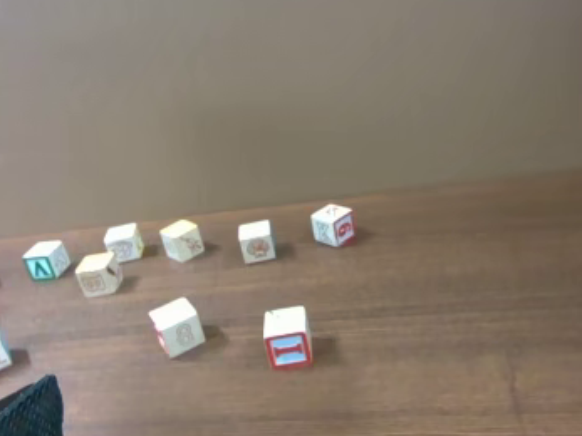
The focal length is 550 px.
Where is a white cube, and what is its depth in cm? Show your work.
Pixel: (175, 319)
Edge pixels: (167, 303), (188, 349)
Size in pixels = √((188 − 167)² + (349 − 303)²) = 51 px
Real size ≈ 3.9 cm
Depth = focal length × real size / size in pixels = 550 × 3.9 / 51 = 42.1 cm
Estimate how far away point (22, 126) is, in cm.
62.9
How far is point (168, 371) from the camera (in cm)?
40.2
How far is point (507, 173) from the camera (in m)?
0.62
